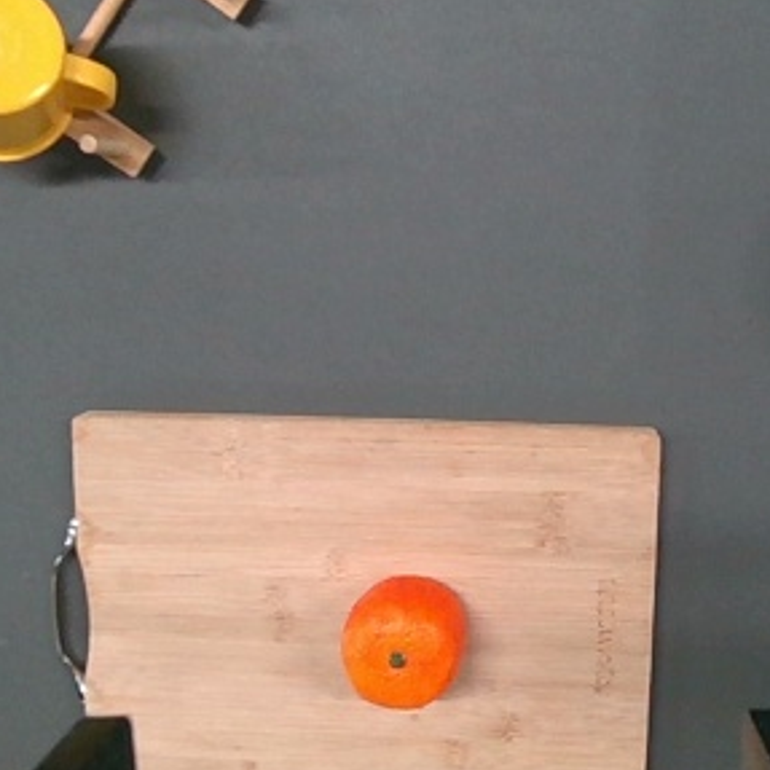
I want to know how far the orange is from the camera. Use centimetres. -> 53.8
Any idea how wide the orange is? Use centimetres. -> 6.5
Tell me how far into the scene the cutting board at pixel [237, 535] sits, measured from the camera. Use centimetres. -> 59.4
